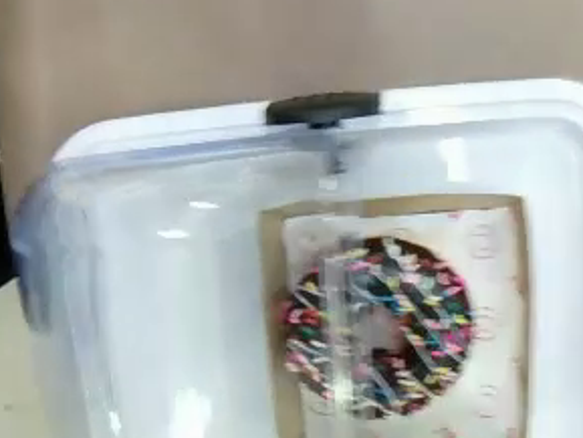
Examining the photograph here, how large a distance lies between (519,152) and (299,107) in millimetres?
113

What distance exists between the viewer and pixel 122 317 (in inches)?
15.72

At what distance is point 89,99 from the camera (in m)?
0.391

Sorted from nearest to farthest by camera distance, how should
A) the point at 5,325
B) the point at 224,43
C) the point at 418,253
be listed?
1. the point at 418,253
2. the point at 224,43
3. the point at 5,325

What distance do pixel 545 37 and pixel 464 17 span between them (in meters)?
0.044

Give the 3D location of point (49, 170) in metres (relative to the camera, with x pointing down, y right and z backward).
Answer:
(-0.027, -0.128, -0.374)

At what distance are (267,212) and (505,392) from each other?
6.27 inches

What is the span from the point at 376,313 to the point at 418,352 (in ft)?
0.095

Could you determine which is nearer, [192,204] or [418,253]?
[418,253]

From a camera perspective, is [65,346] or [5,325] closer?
[65,346]

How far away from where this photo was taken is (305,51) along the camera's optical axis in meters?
0.376

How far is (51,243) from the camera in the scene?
0.378m

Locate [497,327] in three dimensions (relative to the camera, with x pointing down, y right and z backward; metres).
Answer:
(0.056, 0.109, -0.372)

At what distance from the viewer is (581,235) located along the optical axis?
363mm

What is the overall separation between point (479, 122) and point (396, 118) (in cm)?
4.1

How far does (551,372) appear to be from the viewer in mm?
377

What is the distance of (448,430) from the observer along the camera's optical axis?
377mm

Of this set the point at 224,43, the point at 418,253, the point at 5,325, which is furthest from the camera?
the point at 5,325

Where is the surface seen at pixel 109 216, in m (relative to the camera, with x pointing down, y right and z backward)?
(-0.002, -0.098, -0.389)

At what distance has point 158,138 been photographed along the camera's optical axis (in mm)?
365

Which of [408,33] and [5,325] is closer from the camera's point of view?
[408,33]

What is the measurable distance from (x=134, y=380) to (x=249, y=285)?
0.089 m

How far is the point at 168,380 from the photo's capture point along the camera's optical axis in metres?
0.404
